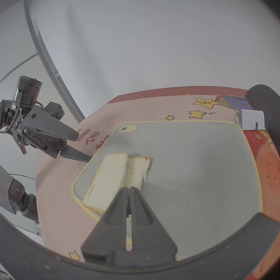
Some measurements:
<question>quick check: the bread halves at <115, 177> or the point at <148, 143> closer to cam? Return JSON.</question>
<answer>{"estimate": "bread halves at <115, 177>"}</answer>
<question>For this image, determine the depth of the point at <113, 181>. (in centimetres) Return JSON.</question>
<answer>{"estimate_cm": 10.2}</answer>
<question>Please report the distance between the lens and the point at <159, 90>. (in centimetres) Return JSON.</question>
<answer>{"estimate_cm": 39.0}</answer>
